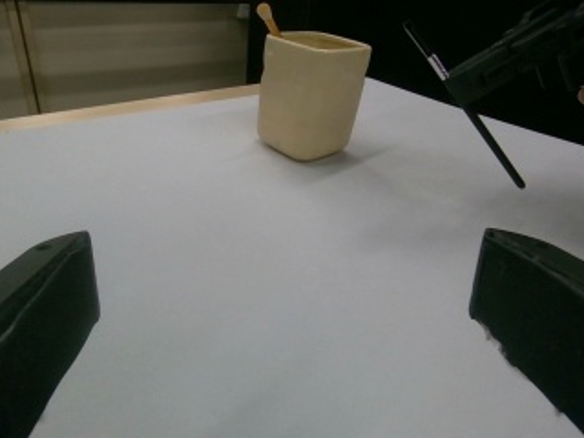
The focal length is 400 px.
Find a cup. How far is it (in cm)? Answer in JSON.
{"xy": [316, 61], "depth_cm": 34.5}
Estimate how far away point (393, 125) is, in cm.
52.7
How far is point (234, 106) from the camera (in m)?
0.53
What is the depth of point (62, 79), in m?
1.41
